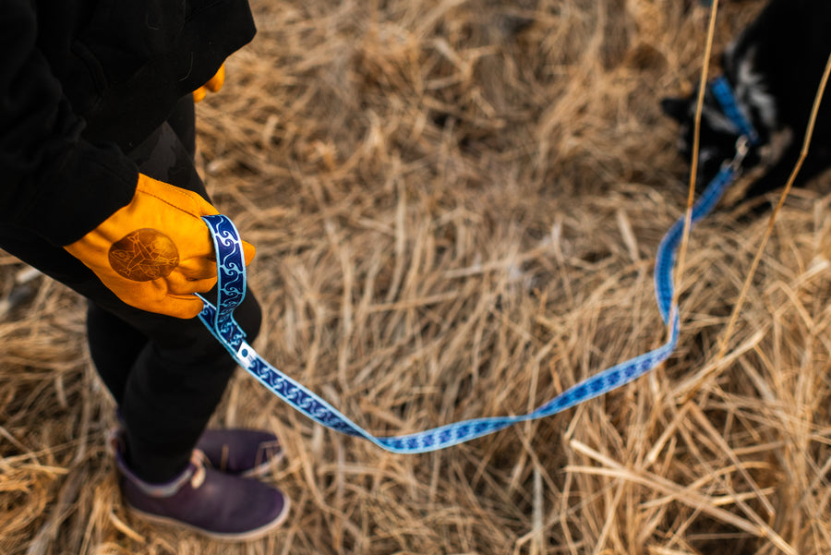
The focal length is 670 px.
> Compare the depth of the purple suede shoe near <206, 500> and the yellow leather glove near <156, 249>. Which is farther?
the purple suede shoe
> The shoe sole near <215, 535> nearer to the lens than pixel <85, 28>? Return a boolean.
false
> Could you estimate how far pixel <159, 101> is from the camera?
60.1 cm
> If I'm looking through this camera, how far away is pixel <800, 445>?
99.8 cm
